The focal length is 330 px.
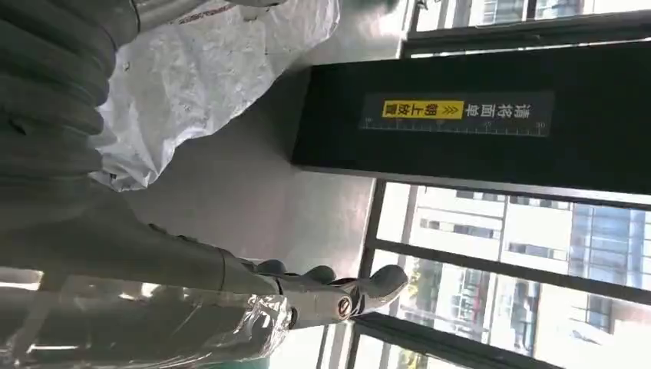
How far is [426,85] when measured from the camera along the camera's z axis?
1.208 ft

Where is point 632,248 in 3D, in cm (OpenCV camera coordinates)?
(179.1, 35.9, 192.0)

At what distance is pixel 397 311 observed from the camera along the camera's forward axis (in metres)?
2.387

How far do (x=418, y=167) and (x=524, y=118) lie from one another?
10.9 centimetres

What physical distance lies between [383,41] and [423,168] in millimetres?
478

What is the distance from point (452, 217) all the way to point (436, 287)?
0.511 metres

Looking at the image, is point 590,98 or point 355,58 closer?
point 590,98

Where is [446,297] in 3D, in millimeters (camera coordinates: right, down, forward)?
(826, 760, 2270)

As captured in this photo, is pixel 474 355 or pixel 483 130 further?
pixel 474 355

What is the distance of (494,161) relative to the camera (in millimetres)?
322

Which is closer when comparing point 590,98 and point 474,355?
point 590,98

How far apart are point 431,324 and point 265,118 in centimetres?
228.4

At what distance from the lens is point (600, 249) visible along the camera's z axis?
1.983 m

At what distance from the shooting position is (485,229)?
2.293 m

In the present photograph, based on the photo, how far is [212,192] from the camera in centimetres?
32.2

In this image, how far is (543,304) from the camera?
79.77 inches

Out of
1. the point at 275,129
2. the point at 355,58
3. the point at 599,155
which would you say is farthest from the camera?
the point at 355,58

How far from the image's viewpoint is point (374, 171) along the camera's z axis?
0.378 metres

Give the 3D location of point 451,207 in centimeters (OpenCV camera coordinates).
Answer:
(92.2, 15.3, 243.1)

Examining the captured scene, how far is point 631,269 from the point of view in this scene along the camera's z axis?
1.896 metres

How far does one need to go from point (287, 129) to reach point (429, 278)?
2.204 metres

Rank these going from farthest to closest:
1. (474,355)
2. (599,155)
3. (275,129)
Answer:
(474,355) > (275,129) > (599,155)

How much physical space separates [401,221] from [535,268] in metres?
0.919
